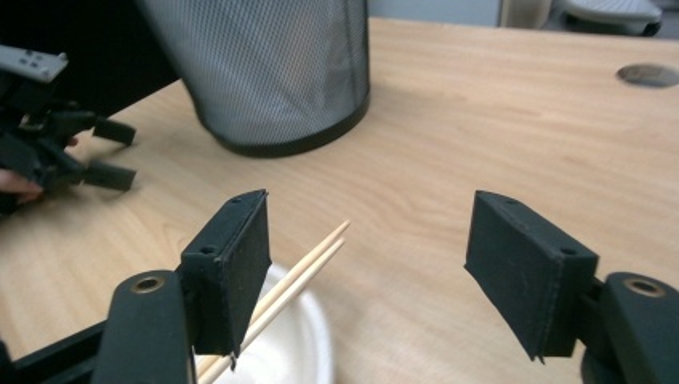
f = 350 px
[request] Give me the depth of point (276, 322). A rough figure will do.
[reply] 20 centimetres.
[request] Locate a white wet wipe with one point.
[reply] The camera can't see the white wet wipe from here.
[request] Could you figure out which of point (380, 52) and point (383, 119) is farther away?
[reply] Point (380, 52).
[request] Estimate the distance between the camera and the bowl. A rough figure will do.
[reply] 18 centimetres.
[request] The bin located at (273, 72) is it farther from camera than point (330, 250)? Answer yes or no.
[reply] Yes.
